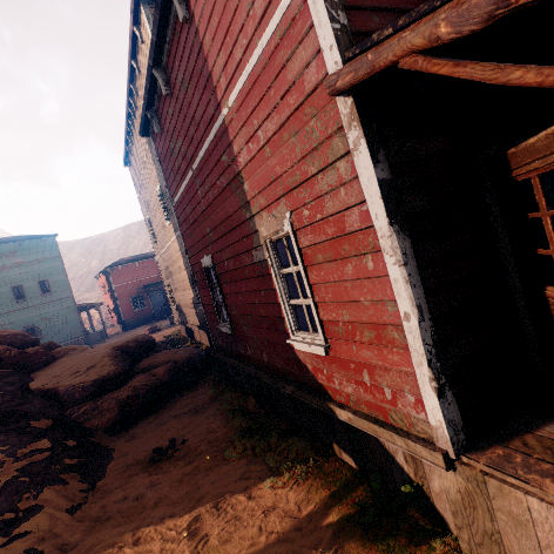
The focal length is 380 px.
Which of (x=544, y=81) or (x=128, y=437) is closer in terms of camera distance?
(x=544, y=81)

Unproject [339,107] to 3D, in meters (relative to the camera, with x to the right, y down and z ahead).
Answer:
(0.51, -1.37, 2.93)

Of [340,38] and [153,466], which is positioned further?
[153,466]

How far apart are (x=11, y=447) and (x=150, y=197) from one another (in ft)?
45.9

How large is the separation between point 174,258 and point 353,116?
16064mm

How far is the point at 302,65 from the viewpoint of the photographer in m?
3.24

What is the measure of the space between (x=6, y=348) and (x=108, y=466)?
647cm

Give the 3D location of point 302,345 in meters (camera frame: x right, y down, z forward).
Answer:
(0.34, 0.88, 4.90)

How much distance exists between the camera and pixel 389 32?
2348mm

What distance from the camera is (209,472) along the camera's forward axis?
6.09 m

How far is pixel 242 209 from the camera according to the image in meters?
5.62

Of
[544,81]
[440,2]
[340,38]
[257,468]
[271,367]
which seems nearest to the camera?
[544,81]

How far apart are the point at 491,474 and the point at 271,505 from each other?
9.73ft

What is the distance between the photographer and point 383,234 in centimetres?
291

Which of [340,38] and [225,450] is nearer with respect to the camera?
[340,38]

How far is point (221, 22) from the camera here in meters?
4.47

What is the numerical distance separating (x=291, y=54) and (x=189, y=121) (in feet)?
12.5

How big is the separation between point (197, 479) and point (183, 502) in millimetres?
483

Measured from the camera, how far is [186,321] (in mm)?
20159

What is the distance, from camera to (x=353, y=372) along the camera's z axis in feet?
13.1

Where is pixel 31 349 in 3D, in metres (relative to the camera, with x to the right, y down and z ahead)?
(-7.44, 2.16, 12.12)

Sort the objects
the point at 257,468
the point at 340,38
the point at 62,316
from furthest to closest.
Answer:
the point at 62,316
the point at 257,468
the point at 340,38

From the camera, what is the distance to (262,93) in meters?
4.03
